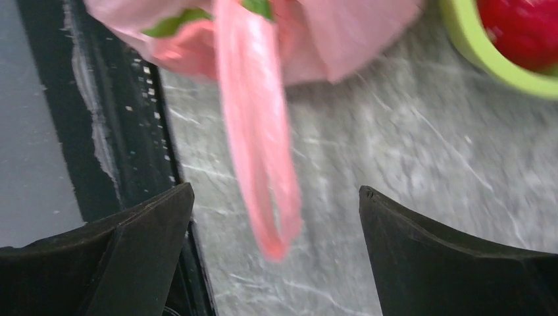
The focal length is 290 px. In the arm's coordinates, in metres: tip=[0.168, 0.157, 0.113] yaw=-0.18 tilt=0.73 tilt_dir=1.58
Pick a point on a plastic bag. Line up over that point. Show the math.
Plastic bag: at (260, 44)
Where the gripper would land: (298, 159)
Offset right in the image ≈ -0.003 m
Offset up in the image ≈ 0.072 m
Image right, in the arm's axes = (cos(yaw), sin(yaw)) = (cos(-0.18), sin(-0.18)) = (0.984, -0.179)
Image up, in the arm's axes = (-sin(yaw), cos(yaw)) = (0.179, 0.984)
Move = offset right * image right + offset up * image up = -0.003 * (0.984, -0.179) + 0.072 * (0.179, 0.984) = (0.010, 0.071) m
Target = tip + move = (0.168, 0.157) + (0.010, 0.071) = (0.178, 0.228) m
Distance to move = sqrt(0.010^2 + 0.071^2) = 0.072 m
Lined up before the move (within 0.02 m)? 0.072 >= 0.02, so no
